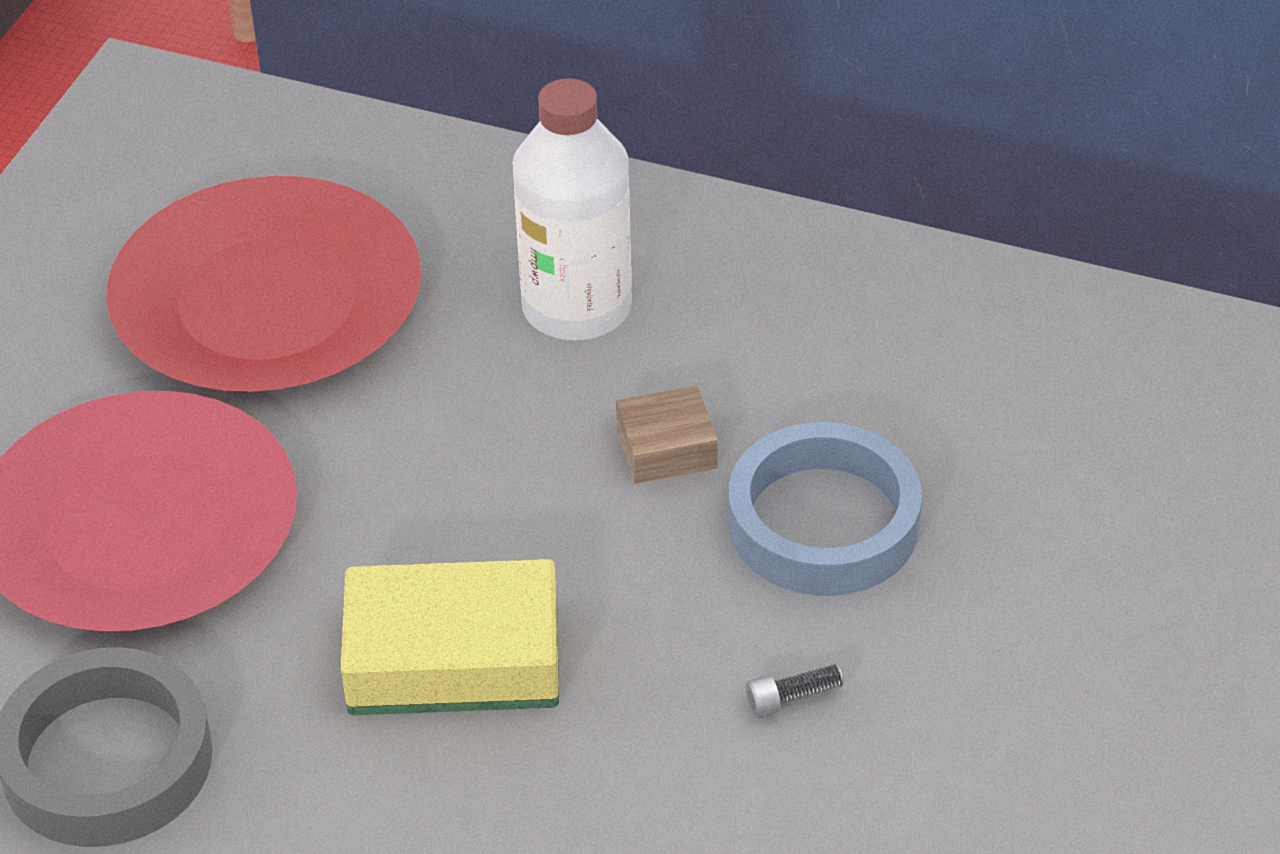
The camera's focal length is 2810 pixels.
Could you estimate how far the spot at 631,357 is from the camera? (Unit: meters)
1.52 metres
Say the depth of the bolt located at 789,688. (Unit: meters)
1.35 metres
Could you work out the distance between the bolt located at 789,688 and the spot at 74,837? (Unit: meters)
0.34 metres
